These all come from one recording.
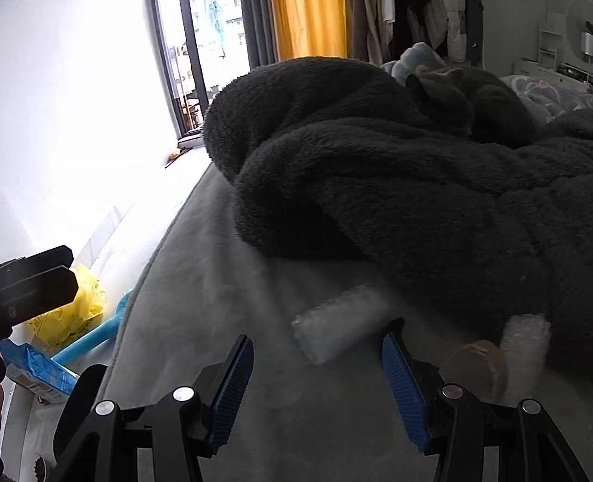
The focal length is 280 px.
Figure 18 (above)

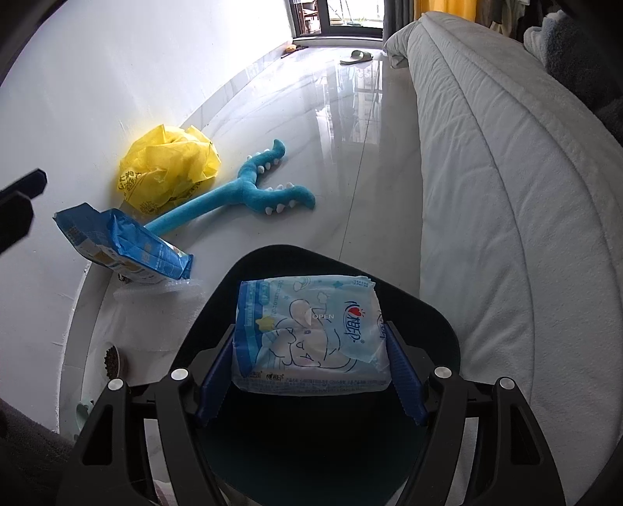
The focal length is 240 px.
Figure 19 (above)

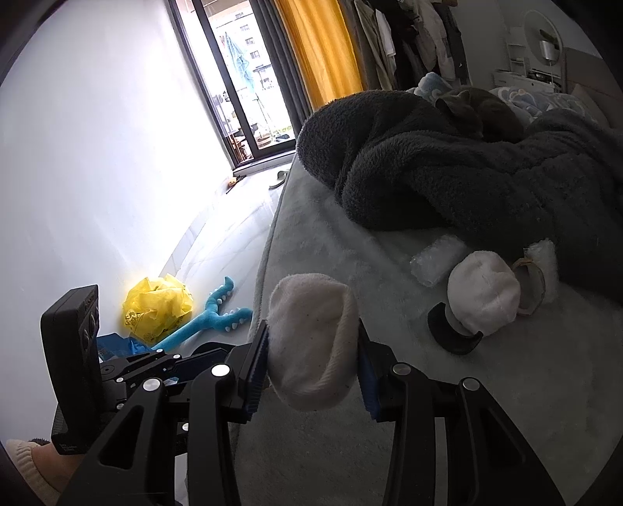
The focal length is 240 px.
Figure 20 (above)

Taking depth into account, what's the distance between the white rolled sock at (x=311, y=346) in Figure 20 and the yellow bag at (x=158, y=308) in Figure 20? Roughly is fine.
99cm
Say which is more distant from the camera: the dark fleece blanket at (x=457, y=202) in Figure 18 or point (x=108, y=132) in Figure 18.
point (x=108, y=132) in Figure 18
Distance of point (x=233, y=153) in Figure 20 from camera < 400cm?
yes
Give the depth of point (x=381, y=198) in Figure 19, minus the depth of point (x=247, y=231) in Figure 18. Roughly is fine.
32cm
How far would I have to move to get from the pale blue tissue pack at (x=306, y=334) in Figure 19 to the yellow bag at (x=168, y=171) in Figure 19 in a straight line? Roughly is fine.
68cm
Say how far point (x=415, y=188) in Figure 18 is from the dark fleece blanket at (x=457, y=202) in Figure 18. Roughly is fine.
3cm
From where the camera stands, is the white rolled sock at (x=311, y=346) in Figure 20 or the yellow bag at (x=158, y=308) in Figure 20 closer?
the white rolled sock
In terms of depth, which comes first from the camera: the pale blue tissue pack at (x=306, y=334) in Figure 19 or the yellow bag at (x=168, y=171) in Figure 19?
the pale blue tissue pack
